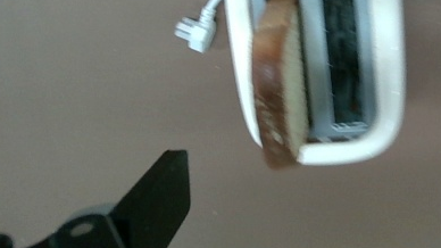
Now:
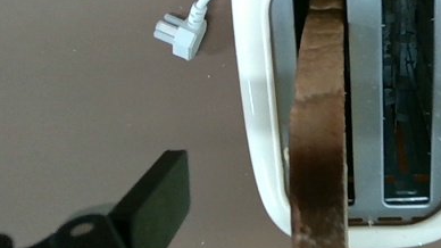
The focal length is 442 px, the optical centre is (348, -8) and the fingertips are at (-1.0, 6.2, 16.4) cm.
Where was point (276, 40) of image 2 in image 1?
[254, 11]
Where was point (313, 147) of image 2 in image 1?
[264, 49]
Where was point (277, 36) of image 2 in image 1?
[255, 8]
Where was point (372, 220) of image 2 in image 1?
[325, 139]
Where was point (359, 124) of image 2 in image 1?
[312, 67]
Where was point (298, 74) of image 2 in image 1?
[260, 18]
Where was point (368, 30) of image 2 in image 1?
out of view
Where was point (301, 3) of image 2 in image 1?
out of view
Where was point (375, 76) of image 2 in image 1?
[320, 32]
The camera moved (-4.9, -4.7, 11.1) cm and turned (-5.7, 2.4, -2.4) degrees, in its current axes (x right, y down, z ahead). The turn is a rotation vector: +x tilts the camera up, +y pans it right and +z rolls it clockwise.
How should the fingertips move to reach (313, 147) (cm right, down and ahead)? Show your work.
In image 1: (264, 49)
Lens distortion: small
Without the rotation = (264, 49) rotated by (5.7, -2.4, 2.4) degrees = (244, 1)
Parallax in y = 1 - 147 = -146 px
Pixels from centre = 1 - (-8) = 9 px
Depth = (focal length * move down - pixels from centre * move ahead) / parallax = (442 * (-4.7) - 9 * 11.1) / (-146) = (-2077.4 - 99.9) / (-146) = -2177.3 / (-146) = 14.9 cm
Right of the camera = (x - centre x) * depth / focal length = (313 - 348) * 14.9 / 442 = -1.2 cm
Down from the camera = (y - centre y) * depth / focal length = (147 - (-8)) * 14.9 / 442 = 5.2 cm
From the fingertips = (right, down, depth) - fingertips = (-1.2, 5.2, 14.9) - (-1.0, 6.2, 16.4) = (-0.2, -1.0, -1.5) cm
Would the fingertips close on that exact spot? maybe
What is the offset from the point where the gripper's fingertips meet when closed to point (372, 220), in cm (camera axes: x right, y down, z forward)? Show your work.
In image 1: (325, 139)
Lens distortion: small
Without the rotation = (325, 139) rotated by (5.7, -2.4, 2.4) degrees = (302, 91)
Parallax in y = 91 - 220 = -129 px
Pixels from centre = 91 - (-8) = 99 px
Depth = (focal length * move down - pixels from centre * move ahead) / parallax = (442 * (-4.7) - 99 * 11.1) / (-129) = (-2077.4 - 1098.9) / (-129) = -3176.3 / (-129) = 24.6 cm
Right of the camera = (x - centre x) * depth / focal length = (372 - 348) * 24.6 / 442 = 1.3 cm
Down from the camera = (y - centre y) * depth / focal length = (220 - (-8)) * 24.6 / 442 = 12.7 cm
From the fingertips = (right, down, depth) - fingertips = (1.3, 12.7, 24.6) - (-1.0, 6.2, 16.4) = (2.3, 6.5, 8.2) cm
Would the fingertips close on that exact spot? no
